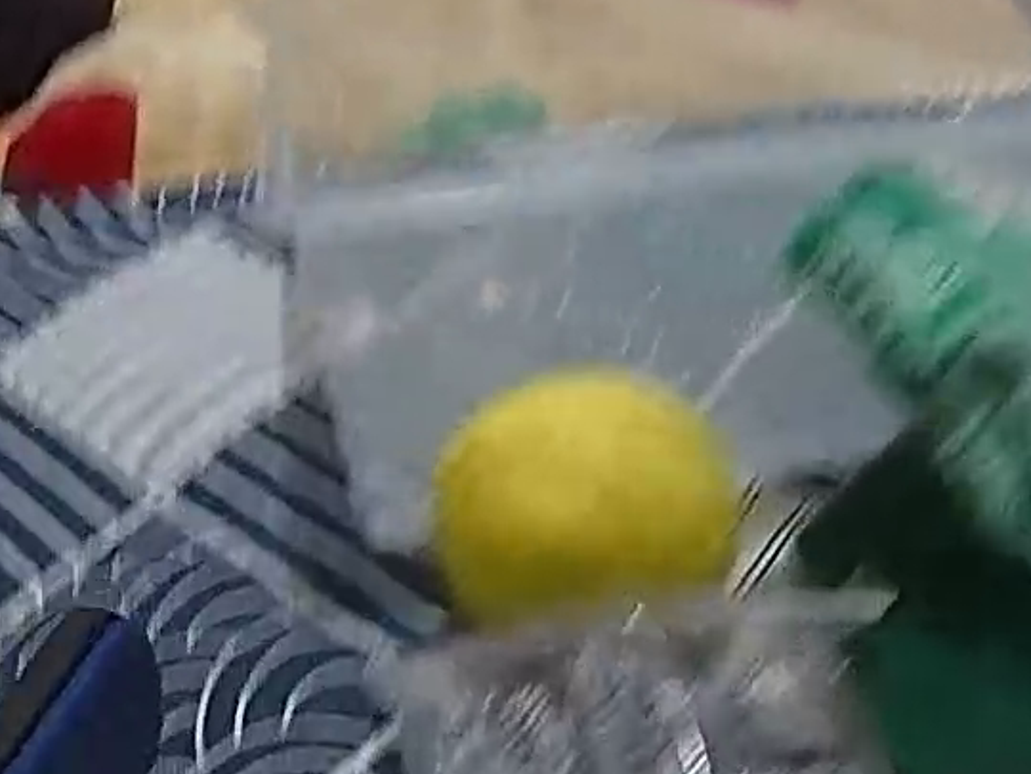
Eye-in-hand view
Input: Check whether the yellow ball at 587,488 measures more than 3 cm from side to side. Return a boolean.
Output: true
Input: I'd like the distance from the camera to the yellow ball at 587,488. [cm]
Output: 16.5 cm
